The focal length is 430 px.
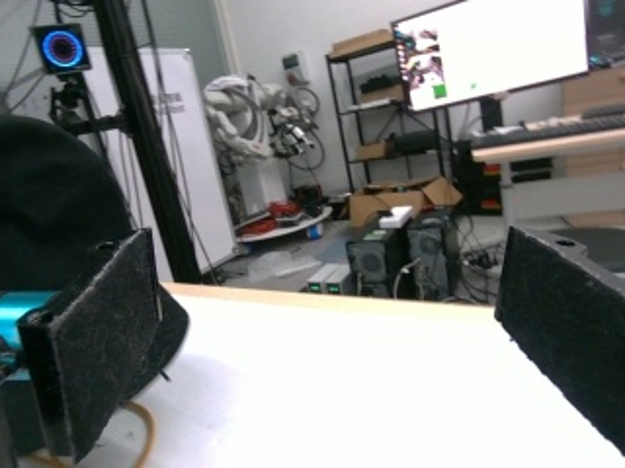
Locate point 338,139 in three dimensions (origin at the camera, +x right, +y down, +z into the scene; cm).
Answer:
(21.5, -80.2, 361.8)

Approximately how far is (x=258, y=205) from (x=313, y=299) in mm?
2787

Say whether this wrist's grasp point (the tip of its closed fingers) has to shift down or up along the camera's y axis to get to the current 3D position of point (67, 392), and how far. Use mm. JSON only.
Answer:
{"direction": "down", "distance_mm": 19}

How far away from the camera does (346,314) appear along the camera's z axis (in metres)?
0.514

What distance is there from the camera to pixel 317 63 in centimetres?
352.0

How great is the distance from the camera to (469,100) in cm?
167.4

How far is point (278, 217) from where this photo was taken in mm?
3244

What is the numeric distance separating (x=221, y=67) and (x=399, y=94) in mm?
1686

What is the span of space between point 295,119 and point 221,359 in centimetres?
308.2

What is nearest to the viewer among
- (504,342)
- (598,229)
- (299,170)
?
(504,342)

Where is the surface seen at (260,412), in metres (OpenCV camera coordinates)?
(-0.046, 0.155, 0.366)

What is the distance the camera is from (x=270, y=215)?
3.262 meters

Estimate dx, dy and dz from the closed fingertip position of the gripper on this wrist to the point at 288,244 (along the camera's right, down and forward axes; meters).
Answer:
(-0.192, 0.074, 3.092)

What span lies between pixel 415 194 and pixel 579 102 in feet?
3.067

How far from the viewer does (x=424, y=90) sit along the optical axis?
1.723m

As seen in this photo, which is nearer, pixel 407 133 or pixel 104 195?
pixel 104 195

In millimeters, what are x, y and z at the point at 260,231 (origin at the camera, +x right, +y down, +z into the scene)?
(-389, -22, 3131)

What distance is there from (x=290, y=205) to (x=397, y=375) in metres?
2.892

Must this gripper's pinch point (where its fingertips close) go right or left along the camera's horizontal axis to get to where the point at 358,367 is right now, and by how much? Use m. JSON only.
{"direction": "right", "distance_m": 0.042}

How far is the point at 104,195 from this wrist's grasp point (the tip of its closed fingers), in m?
0.233

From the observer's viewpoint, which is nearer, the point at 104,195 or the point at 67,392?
the point at 67,392

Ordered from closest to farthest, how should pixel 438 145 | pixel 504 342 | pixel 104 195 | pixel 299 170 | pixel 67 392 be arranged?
pixel 67 392 < pixel 104 195 < pixel 504 342 < pixel 438 145 < pixel 299 170

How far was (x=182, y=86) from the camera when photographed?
2.395 m

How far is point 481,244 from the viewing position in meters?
2.355

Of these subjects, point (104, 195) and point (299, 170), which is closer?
point (104, 195)

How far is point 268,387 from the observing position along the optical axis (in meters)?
0.401

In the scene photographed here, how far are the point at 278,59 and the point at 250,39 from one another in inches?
12.58
